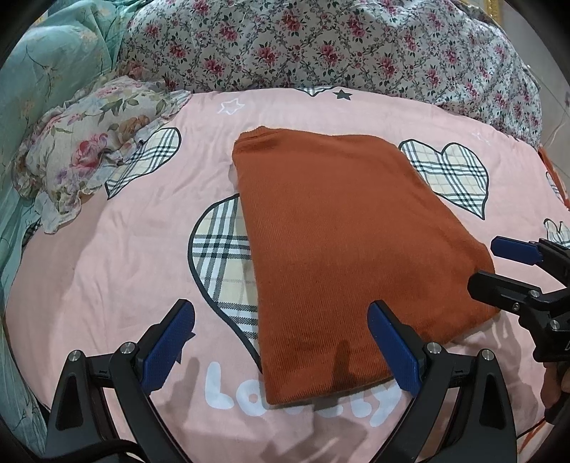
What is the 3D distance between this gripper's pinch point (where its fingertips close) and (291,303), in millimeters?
23

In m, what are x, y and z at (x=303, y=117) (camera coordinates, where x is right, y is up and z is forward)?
(0.042, 0.228, 0.361)

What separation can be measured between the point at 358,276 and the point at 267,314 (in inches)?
2.85

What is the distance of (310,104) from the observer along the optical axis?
0.39 m

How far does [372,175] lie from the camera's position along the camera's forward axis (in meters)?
0.24

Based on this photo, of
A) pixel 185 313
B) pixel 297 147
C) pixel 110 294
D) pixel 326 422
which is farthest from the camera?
pixel 297 147

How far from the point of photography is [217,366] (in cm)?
15.7

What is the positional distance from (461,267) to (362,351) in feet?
0.43

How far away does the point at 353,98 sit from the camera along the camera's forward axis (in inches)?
15.49

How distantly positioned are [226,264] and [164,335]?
0.14 meters

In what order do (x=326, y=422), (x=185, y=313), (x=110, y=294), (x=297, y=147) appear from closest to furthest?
(x=185, y=313), (x=326, y=422), (x=110, y=294), (x=297, y=147)

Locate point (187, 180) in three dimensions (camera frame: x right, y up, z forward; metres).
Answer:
(-0.139, 0.090, 0.298)

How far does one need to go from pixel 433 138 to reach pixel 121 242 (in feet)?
1.89

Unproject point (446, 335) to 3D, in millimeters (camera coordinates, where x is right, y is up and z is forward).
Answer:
(136, -77, 129)

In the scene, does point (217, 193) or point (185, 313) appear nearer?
point (185, 313)

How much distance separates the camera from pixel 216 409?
13.4 centimetres

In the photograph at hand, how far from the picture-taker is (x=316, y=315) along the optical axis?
0.477 ft

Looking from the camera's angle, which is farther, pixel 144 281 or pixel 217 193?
pixel 217 193

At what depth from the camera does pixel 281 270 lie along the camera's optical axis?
0.525ft

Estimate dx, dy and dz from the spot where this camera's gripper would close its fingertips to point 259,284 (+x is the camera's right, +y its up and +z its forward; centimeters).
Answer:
(-1.5, 0.2, 3.2)

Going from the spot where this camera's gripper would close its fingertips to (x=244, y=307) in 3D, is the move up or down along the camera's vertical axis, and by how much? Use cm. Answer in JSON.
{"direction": "down", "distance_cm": 2.6}

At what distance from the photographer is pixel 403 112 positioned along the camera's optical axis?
378 millimetres

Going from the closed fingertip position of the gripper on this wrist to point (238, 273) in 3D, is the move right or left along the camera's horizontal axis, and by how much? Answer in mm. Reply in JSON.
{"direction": "left", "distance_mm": 41}

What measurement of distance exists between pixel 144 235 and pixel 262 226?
0.17 m

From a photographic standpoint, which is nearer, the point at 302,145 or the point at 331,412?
the point at 331,412

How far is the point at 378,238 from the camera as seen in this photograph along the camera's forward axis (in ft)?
0.57

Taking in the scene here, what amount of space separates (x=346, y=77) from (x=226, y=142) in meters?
0.34
